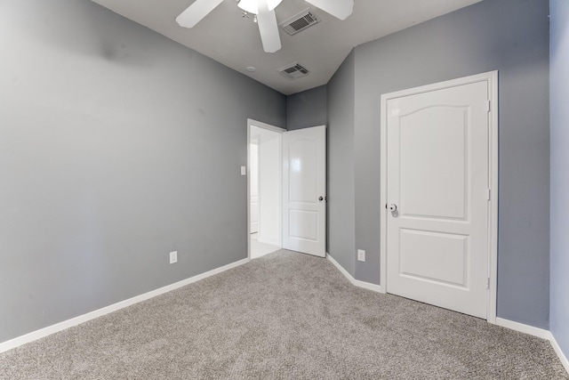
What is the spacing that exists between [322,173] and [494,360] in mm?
2602

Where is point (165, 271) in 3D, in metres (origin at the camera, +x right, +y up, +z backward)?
(-1.24, -0.86, -2.54)

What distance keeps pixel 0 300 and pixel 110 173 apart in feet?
3.57

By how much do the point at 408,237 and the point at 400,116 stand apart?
1180 millimetres

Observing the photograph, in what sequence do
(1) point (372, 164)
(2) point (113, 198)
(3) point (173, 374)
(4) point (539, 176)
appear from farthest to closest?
1. (1) point (372, 164)
2. (2) point (113, 198)
3. (4) point (539, 176)
4. (3) point (173, 374)

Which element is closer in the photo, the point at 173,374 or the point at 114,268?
the point at 173,374

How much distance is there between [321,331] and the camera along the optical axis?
1869 mm

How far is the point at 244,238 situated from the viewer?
11.2ft

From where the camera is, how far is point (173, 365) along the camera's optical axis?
4.98ft

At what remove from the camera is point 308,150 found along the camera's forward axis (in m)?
3.81

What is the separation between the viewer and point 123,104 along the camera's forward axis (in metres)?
2.21

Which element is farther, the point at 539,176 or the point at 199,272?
the point at 199,272

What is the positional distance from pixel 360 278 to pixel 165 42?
3.23 metres

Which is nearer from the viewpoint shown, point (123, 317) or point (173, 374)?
point (173, 374)

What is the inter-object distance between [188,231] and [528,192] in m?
3.08

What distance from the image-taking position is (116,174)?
2166 mm

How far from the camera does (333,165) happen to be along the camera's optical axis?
3416mm

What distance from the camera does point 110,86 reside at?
2.12 m

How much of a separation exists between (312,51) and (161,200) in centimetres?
232

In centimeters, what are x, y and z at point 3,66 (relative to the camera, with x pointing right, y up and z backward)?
(-189, 83, -163)

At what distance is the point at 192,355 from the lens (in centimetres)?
161

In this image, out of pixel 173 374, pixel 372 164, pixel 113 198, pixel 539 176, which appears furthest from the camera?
pixel 372 164

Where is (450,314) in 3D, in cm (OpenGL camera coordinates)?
(143, -107, -209)
